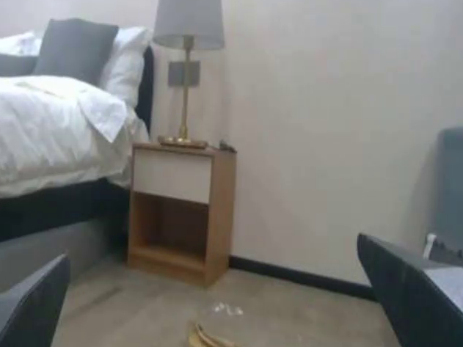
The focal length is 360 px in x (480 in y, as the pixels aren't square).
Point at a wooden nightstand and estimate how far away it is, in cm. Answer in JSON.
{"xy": [183, 194], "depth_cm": 153.1}
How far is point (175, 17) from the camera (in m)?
1.478
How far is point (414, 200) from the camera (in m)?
1.472
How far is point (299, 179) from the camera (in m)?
1.657
